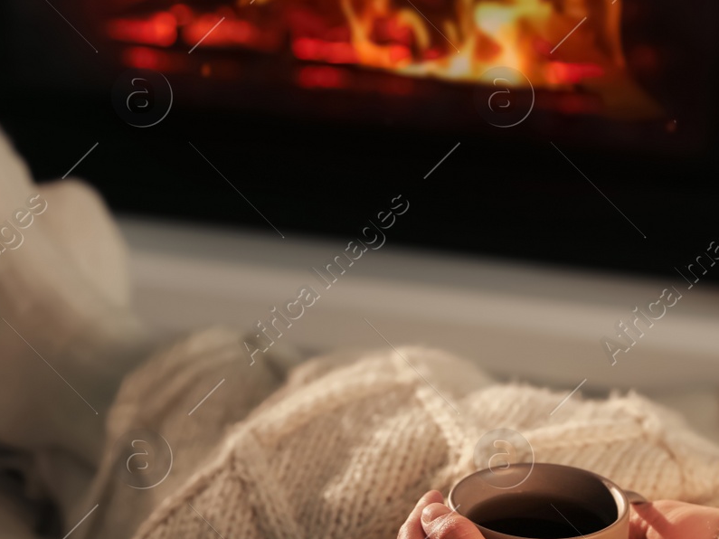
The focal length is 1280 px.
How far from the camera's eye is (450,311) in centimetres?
143

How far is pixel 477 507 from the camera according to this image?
592 millimetres

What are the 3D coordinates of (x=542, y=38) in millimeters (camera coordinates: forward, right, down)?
(1426, 201, -255)

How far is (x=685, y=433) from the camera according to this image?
2.42ft

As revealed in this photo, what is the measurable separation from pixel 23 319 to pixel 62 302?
3 cm

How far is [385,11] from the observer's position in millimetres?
1457

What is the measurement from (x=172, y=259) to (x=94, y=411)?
20.3 inches

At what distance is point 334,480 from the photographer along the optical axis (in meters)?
0.69

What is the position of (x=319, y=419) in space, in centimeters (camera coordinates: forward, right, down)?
(74, -2, 9)

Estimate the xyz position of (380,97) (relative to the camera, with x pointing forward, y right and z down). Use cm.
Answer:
(150, 2, -20)

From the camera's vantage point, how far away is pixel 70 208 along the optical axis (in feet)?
3.67

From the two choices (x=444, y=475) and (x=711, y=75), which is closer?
(x=444, y=475)

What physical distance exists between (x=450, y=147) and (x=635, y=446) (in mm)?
837

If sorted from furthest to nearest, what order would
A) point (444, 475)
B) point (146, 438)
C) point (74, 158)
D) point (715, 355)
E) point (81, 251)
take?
point (74, 158)
point (715, 355)
point (81, 251)
point (146, 438)
point (444, 475)

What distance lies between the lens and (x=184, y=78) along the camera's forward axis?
156 cm

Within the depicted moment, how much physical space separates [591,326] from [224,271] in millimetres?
423

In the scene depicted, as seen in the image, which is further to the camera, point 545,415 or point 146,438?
point 146,438

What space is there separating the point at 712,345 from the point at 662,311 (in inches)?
2.9

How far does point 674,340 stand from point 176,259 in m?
0.58

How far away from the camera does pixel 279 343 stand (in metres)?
1.30

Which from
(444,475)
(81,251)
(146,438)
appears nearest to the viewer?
(444,475)

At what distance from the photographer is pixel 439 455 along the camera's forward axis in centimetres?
68
